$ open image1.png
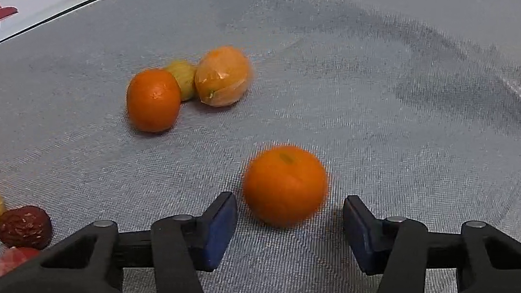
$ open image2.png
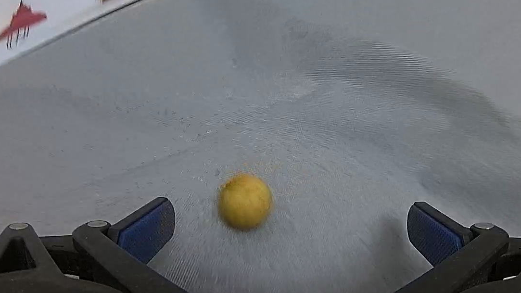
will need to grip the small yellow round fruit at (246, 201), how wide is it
26mm
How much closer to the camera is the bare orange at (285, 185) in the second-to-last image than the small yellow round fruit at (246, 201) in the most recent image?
25mm
